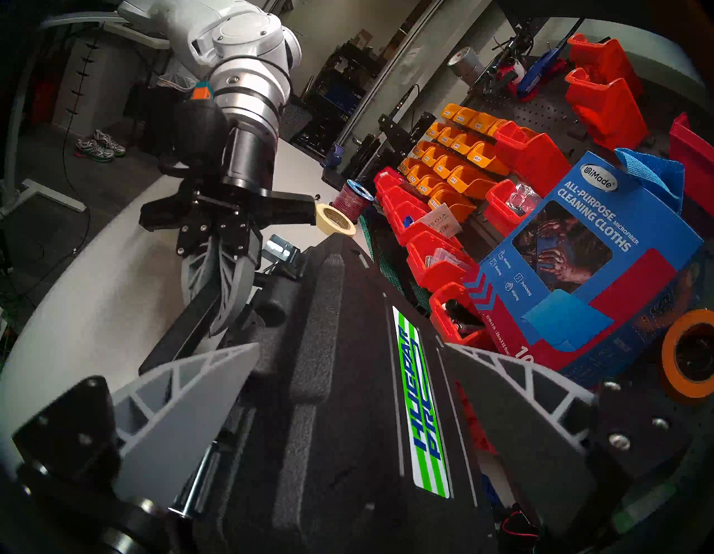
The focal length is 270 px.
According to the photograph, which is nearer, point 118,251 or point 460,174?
point 118,251

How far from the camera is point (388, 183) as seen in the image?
0.81m

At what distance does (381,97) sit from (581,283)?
2095 millimetres

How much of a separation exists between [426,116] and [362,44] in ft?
13.33

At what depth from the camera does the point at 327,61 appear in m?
3.94

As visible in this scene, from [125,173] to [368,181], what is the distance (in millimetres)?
1708

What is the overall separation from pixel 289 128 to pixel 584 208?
1.79 m

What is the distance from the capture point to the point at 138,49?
1416 mm

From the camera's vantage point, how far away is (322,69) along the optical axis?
4112 mm

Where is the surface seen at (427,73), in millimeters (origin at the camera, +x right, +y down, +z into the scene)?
(398, -1075, 1314)

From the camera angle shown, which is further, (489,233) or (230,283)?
(489,233)

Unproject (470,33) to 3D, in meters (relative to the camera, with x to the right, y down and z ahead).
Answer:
(0.615, -1.252, 1.175)

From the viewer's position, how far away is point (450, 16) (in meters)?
1.34

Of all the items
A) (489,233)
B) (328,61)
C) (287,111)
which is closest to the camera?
(489,233)

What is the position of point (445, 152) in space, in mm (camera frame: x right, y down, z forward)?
(285, -374, 797)

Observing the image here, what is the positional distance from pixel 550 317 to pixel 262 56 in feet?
1.31

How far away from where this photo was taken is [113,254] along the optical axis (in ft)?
0.88

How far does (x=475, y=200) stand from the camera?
2.232 feet

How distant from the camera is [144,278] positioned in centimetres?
27.5

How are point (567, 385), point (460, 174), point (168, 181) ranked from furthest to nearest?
point (460, 174) → point (168, 181) → point (567, 385)

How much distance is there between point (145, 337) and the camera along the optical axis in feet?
0.77

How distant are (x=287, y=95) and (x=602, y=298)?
0.38 meters
